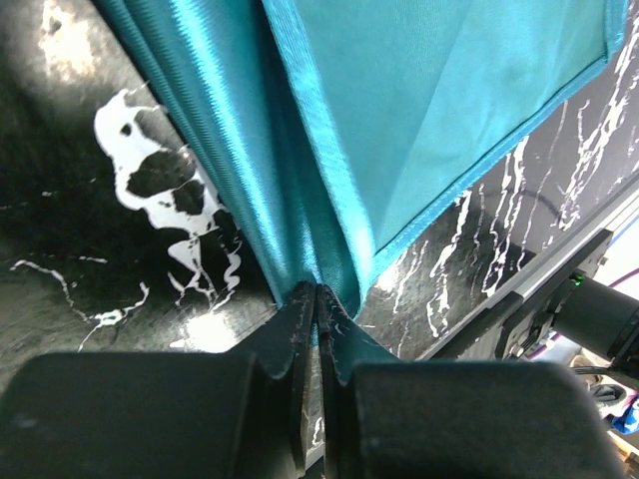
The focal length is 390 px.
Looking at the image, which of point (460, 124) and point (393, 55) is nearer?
point (393, 55)

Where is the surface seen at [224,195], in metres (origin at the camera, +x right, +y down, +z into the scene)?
(-0.028, -0.014, 0.111)

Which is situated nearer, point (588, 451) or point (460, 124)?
point (588, 451)

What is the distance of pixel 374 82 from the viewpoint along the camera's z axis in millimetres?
130

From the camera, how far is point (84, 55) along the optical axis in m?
0.079

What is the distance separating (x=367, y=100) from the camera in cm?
13.1

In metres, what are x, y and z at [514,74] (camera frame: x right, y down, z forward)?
(0.089, -0.077, 0.176)

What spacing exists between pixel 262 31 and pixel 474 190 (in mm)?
146

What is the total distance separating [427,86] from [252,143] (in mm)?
78

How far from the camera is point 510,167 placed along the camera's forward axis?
220 millimetres

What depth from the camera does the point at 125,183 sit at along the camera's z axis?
0.095 meters

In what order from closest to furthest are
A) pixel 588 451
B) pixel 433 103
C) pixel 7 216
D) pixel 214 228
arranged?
pixel 588 451 → pixel 7 216 → pixel 214 228 → pixel 433 103

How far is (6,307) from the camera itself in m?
0.091

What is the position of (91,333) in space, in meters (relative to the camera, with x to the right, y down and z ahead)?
(-0.063, 0.025, 0.107)

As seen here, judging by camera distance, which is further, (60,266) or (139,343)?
(139,343)

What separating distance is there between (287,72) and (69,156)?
59mm

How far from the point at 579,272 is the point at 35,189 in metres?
0.432

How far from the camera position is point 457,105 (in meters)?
0.161

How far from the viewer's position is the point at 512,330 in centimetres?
33.2

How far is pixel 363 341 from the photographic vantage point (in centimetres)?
9.1

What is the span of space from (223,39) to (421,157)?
0.097 m

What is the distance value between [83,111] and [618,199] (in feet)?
1.598

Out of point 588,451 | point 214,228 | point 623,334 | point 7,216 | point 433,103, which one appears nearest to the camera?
point 588,451
